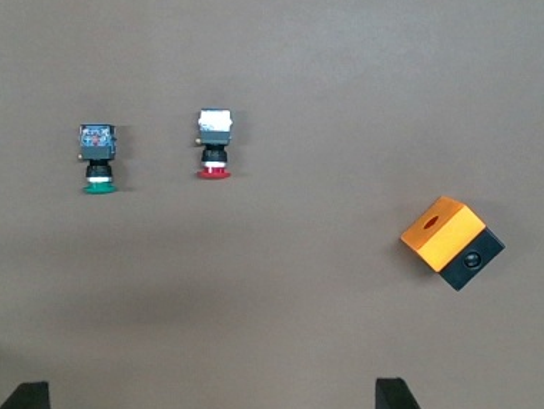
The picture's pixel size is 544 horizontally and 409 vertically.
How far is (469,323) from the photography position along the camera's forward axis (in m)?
0.691

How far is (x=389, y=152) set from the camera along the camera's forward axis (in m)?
0.655

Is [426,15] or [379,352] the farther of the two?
[379,352]

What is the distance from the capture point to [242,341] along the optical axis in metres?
0.687

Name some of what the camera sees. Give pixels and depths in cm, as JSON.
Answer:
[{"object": "green button", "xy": [97, 159], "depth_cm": 61.8}, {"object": "red button", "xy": [214, 146], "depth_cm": 62.6}, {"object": "orange block", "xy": [447, 240], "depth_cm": 59.5}]

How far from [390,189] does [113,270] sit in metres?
0.348

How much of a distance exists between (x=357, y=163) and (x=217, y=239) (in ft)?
0.621

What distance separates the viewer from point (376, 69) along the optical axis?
639mm

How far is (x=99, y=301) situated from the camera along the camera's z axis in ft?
2.211

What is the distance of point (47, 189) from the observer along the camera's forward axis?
0.651m

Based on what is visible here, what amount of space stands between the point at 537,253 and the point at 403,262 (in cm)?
16.2

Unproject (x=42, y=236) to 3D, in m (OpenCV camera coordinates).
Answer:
(-0.279, 0.039, 0.660)

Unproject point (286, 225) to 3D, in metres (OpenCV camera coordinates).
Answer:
(0.016, 0.024, 0.666)

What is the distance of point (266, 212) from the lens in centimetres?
66.3

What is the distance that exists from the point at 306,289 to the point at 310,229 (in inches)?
2.94

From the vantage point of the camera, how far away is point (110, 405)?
2.283ft

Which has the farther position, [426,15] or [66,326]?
[66,326]
